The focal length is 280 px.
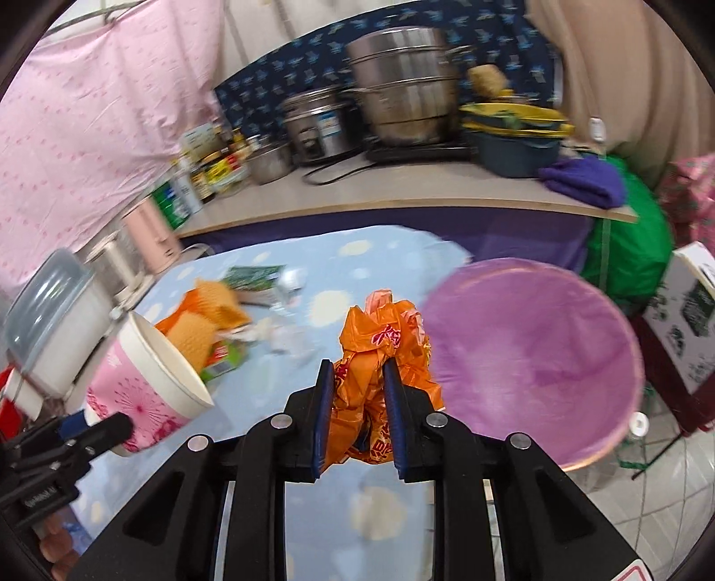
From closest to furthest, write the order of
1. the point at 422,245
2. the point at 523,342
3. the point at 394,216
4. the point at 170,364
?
the point at 170,364
the point at 523,342
the point at 422,245
the point at 394,216

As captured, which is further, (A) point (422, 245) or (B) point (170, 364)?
(A) point (422, 245)

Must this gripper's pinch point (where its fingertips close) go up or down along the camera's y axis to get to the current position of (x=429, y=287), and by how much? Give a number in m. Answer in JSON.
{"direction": "up", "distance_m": 0.055}

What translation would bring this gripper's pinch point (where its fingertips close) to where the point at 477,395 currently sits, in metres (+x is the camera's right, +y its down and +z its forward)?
(0.109, 0.053, 0.103)

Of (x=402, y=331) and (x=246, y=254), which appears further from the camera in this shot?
(x=246, y=254)

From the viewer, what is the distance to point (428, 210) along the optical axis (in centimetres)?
56.3

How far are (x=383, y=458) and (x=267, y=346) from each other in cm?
27.0

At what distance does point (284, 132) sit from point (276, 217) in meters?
0.759

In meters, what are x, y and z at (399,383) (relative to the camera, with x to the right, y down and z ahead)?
(0.014, 0.029, 0.095)

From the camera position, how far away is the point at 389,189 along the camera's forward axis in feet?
1.772

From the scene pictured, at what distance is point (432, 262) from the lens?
0.455m

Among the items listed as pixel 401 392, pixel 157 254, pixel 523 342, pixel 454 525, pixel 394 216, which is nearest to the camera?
pixel 454 525

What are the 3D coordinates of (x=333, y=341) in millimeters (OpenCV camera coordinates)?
(-31, 49, 328)

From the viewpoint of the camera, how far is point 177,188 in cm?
83.4

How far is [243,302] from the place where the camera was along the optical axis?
0.427 m

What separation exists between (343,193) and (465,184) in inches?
10.48

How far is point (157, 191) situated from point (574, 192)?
121.0cm

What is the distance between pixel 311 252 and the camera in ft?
1.586

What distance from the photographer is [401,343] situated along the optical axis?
0.121 m

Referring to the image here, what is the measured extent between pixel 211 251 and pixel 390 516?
0.822 m

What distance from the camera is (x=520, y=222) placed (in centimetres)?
51.9

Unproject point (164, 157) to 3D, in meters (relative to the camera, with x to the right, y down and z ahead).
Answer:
(-0.840, -0.616, 0.849)

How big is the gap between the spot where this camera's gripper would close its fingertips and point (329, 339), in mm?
206

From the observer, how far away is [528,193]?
0.416 meters

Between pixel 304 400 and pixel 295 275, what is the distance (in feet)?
1.042

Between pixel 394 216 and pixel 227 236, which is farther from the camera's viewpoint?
pixel 227 236

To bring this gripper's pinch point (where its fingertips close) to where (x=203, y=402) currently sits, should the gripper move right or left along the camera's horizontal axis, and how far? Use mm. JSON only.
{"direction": "left", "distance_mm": 100}
